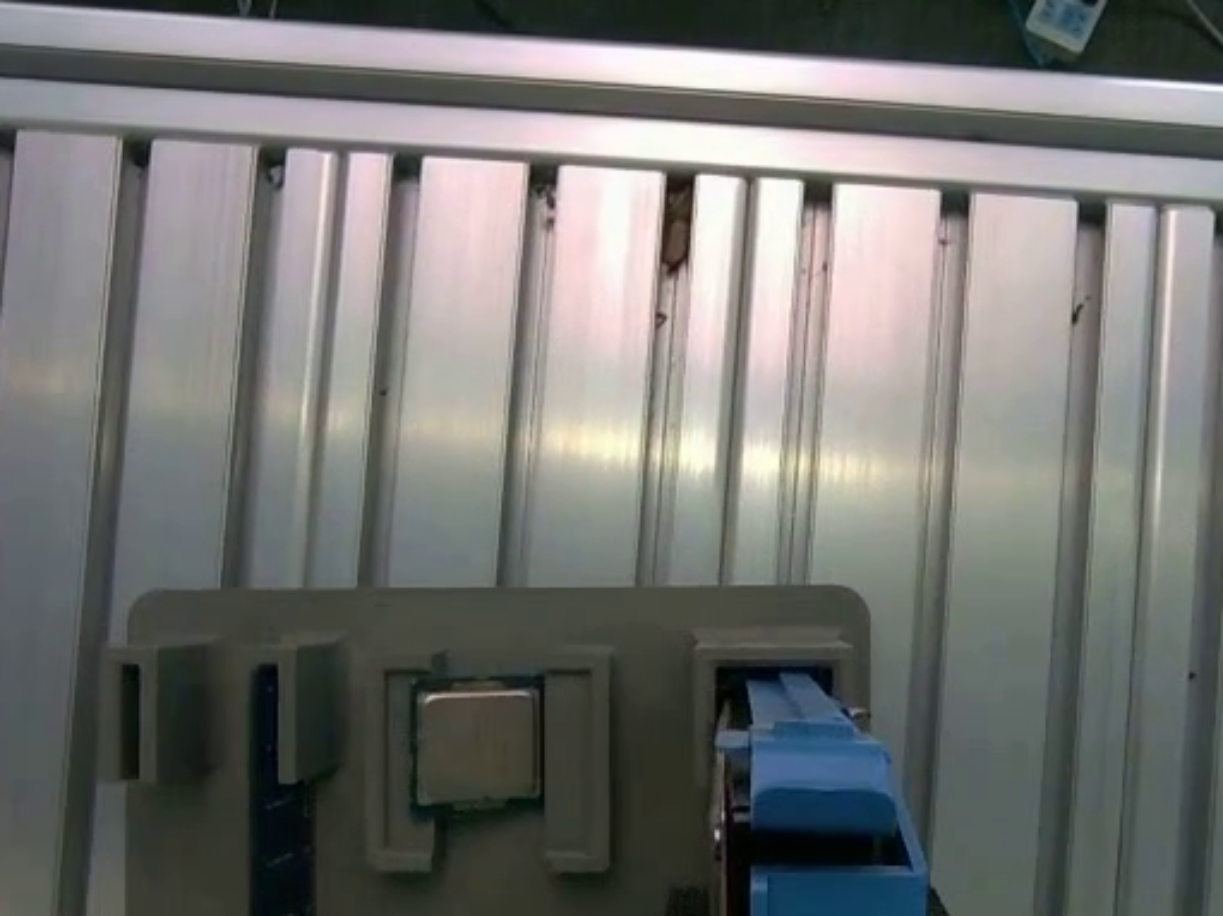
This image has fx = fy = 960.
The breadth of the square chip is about 3.3cm.
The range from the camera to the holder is 25.8cm.
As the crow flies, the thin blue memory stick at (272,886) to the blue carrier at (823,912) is 18.9cm.
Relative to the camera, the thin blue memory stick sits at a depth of 24.4cm.
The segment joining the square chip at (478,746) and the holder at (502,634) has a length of 3.1cm.
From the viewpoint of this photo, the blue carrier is 11.3cm away.
